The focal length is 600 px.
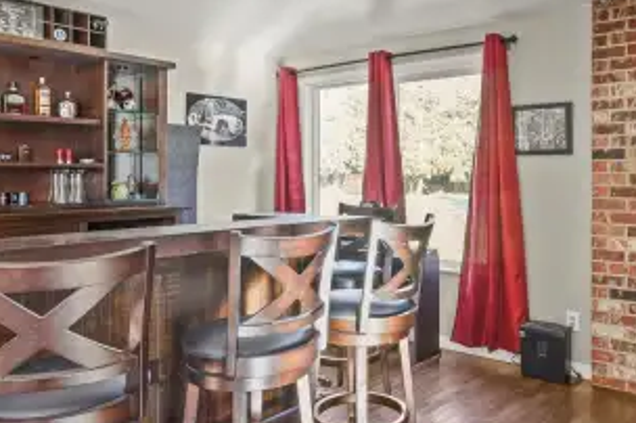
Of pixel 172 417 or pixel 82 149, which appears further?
pixel 82 149

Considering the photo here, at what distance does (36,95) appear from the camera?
3.82 metres

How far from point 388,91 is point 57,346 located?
3508mm

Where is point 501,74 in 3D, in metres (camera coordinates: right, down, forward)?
(1.22, -0.91, 3.86)

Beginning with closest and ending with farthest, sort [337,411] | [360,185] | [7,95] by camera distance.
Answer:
[337,411], [7,95], [360,185]

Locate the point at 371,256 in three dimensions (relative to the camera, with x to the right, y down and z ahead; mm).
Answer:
(205, 162, 2231)

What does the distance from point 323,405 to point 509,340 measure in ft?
5.92

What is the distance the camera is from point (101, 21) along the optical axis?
4024 millimetres

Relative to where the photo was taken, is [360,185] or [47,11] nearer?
[47,11]

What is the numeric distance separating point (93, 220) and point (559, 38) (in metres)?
3.14

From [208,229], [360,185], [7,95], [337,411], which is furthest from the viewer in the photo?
[360,185]

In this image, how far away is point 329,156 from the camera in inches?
210

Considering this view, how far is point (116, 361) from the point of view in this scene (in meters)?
1.45

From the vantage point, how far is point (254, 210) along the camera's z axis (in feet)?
18.0

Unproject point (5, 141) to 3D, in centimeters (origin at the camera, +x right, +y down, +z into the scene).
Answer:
(-193, -45, 389)

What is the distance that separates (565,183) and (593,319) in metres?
0.85

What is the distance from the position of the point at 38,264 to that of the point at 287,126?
4.08m

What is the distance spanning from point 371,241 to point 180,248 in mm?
714

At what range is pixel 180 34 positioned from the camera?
4.65m

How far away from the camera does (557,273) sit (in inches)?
149

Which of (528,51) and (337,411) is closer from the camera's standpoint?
(337,411)

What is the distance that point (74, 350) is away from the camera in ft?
4.63

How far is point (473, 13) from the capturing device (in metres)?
3.84
